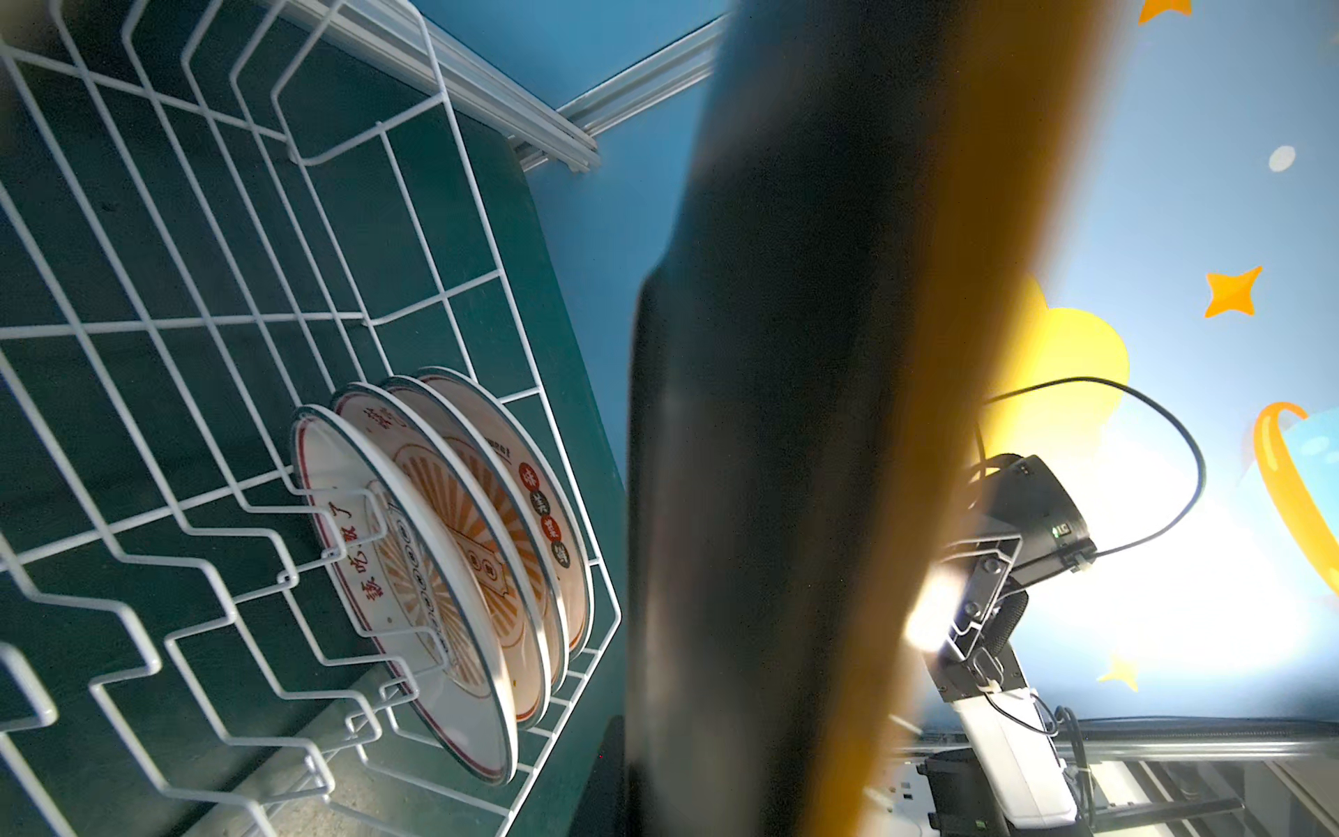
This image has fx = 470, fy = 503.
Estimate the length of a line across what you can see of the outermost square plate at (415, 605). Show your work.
Real size ≈ 18.0 cm
Edges: (300, 406), (515, 771)
Size in pixels = √((515 − 300)² + (771 − 406)²) = 424 px
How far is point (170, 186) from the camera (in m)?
0.239
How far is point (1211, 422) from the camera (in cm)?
56.2
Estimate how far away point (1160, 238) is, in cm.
53.2
